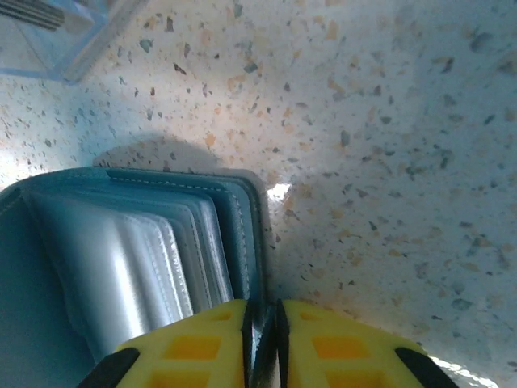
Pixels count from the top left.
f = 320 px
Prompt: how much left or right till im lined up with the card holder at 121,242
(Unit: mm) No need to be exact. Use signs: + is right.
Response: -42

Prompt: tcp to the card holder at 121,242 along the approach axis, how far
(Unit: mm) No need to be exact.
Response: 9

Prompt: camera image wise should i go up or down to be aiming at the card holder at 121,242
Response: up

